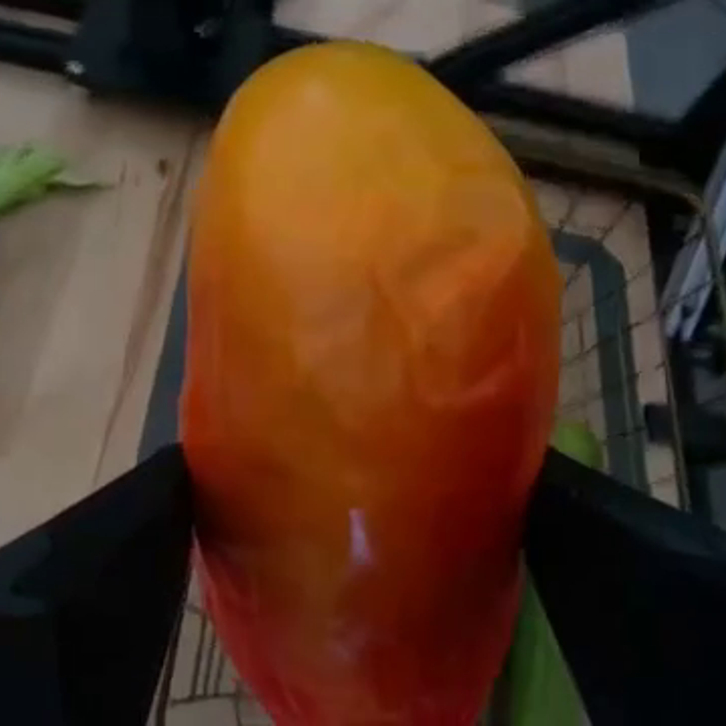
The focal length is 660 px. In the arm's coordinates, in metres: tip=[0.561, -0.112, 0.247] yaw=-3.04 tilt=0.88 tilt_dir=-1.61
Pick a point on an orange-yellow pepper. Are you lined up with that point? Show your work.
Orange-yellow pepper: at (372, 343)
Going straight down, the gripper lands at: (365, 483)
Gap right in the image ~ -0.008 m
Gap up in the image ~ 0.005 m
Image right, in the arm's axes = (cos(yaw), sin(yaw)) = (cos(-3.04), sin(-3.04)) = (-0.995, -0.101)
Image up, in the arm's axes = (-sin(yaw), cos(yaw)) = (0.101, -0.995)
Move = gap right * image right + gap up * image up = -0.008 * (-0.995, -0.101) + 0.005 * (0.101, -0.995) = (0.008, -0.004) m
Target = tip + move = (0.561, -0.112) + (0.008, -0.004) = (0.569, -0.116) m
Distance to move = sqrt(0.008**2 + (-0.004)**2) = 0.009 m
Lined up (within 0.02 m)? 0.009 < 0.02, so yes
